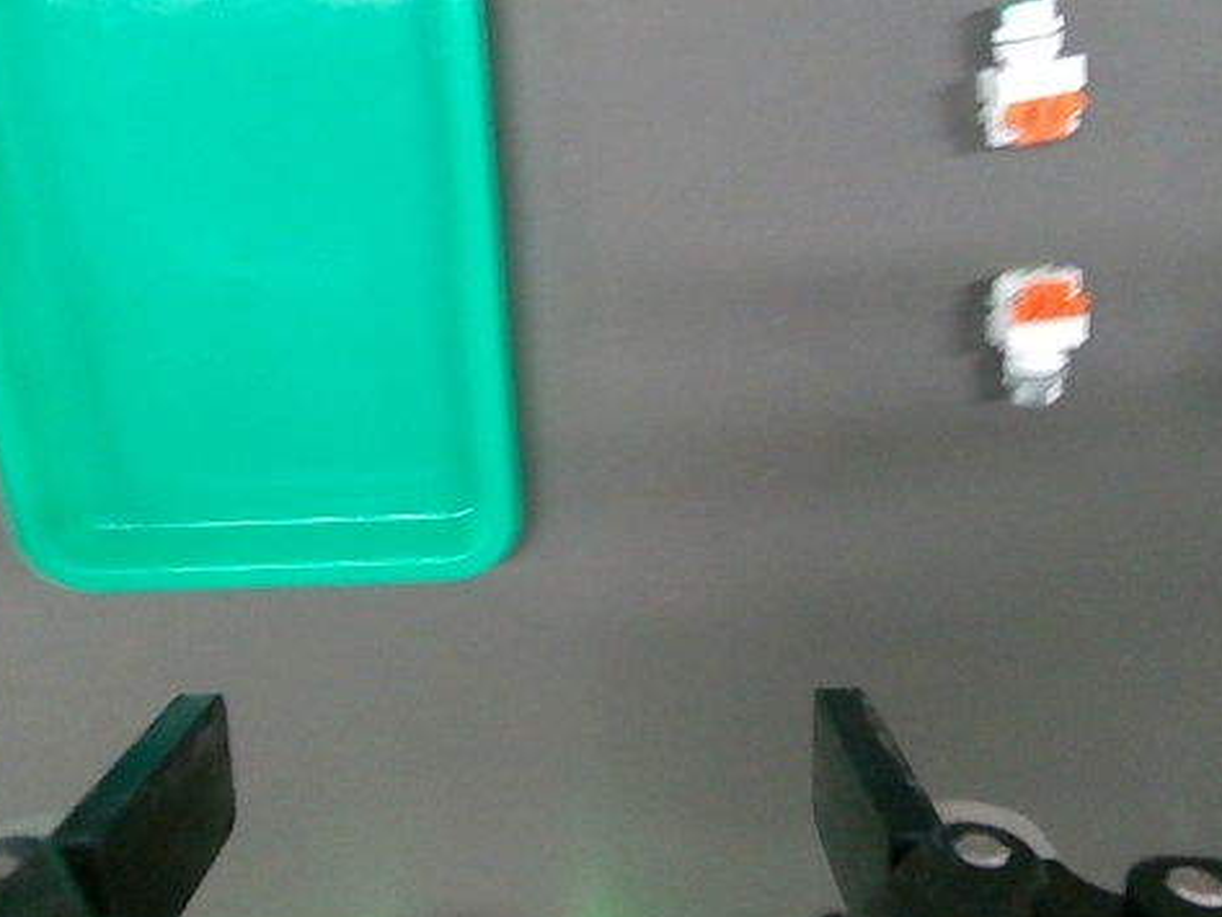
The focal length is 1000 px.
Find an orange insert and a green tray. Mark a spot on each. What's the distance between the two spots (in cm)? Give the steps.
Orange insert: at (1037, 122), depth ≈ 44.8 cm
Green tray: at (200, 122), depth ≈ 47.7 cm
Gap in the image plane ≈ 38.8 cm
Depth gap = 47.7 - 44.8 = 2.9 cm
Distance = √(gap in the image plane² + depth gap²) = √(38.8² + 2.9²) = 38.9 cm
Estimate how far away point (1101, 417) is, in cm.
52.3
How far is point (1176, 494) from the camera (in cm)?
53.6
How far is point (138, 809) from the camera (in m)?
0.120
